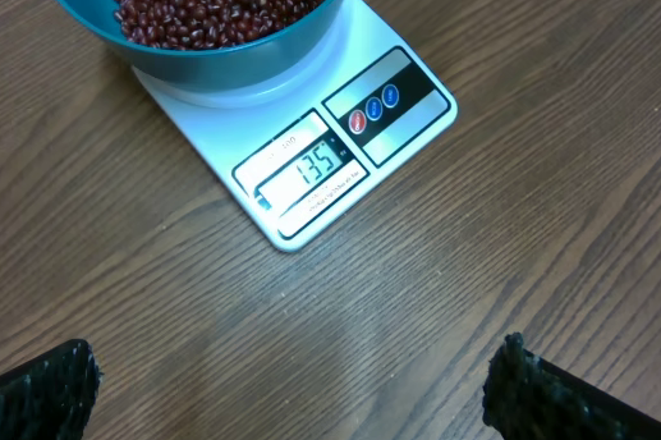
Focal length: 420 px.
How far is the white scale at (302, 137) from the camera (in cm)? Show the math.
Real size ≈ 14.9 cm
Opposite edges: (211, 165), (383, 22)
Size in the image = √((383 - 211)² + (165 - 22)²) = 224 px
Distance = focal length · real size / size in the image = 420 · 14.9 / 224 = 27.9 cm
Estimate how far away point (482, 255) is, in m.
0.262
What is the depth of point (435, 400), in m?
0.241
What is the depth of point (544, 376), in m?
0.079
